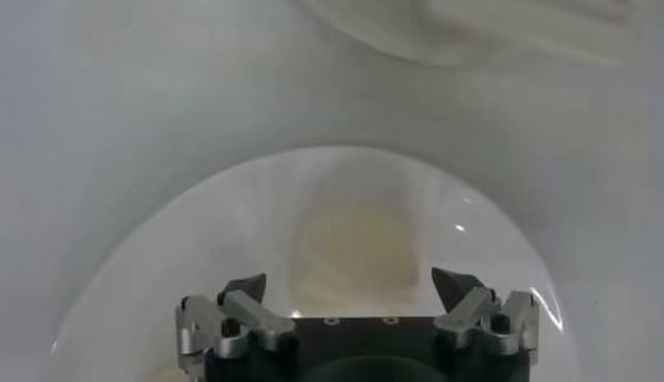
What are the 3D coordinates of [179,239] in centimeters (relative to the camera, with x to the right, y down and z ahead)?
(-8.1, 2.6, 21.8)

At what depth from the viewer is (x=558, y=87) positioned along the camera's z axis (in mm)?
297

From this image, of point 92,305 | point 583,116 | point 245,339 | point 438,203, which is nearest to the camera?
point 245,339

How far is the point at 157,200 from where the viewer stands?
23.1 centimetres

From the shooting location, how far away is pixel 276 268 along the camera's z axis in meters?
0.237

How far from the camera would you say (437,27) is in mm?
269

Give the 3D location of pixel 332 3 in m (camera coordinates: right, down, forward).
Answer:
(0.000, -0.118, 0.256)

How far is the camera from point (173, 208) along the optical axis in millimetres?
213

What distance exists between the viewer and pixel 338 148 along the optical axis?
0.230 meters

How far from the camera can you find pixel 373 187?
0.782 ft

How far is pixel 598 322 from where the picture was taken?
0.298m

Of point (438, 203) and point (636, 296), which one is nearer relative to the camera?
point (438, 203)

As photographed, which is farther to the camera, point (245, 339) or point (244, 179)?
point (244, 179)

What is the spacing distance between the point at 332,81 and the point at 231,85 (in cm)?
6.2

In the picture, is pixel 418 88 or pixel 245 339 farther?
pixel 418 88

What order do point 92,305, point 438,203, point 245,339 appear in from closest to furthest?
point 245,339
point 92,305
point 438,203

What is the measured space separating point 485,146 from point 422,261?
9.3 cm

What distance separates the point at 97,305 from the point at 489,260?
0.742 ft

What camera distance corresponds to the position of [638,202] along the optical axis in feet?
1.016

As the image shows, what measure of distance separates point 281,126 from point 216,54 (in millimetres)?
57

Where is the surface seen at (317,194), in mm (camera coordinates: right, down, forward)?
(-8, 2, 232)

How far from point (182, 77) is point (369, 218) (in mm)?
137

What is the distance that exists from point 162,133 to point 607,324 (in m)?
0.334
